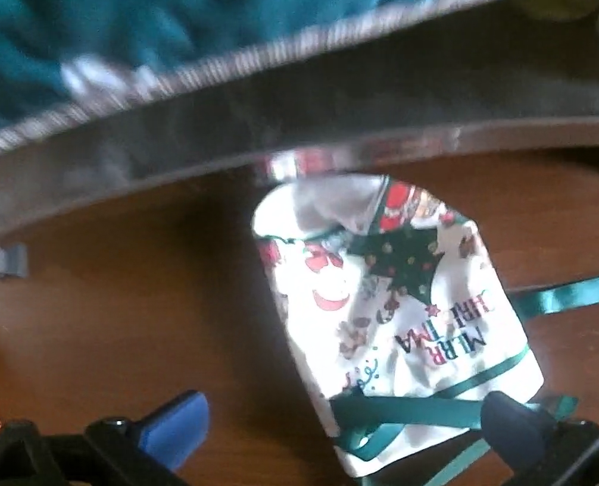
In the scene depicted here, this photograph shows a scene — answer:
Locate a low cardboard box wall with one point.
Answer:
(296, 95)

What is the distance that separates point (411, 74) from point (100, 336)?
0.311m

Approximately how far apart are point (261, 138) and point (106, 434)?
160mm

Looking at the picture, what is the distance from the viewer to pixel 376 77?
0.648ft

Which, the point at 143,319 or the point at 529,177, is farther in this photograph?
the point at 143,319

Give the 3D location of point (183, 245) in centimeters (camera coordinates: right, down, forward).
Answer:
(-9.3, 0.1, 34.4)

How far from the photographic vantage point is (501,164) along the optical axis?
295 millimetres

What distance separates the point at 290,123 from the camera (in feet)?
0.683

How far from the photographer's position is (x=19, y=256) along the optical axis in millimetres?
389

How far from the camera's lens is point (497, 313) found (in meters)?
0.237

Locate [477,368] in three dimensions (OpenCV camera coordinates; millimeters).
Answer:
(101, 71, 230)

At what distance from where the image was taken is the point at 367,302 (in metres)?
0.260

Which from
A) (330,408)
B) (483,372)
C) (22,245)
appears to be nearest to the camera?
(483,372)

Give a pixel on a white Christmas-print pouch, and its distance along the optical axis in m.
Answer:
[392, 316], 0.255 m

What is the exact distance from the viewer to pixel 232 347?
1.015 ft

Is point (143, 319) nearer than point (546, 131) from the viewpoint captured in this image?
No

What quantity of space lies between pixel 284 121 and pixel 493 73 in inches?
4.02

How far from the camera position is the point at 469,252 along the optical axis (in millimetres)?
248

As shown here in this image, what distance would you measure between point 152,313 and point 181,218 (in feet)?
0.260
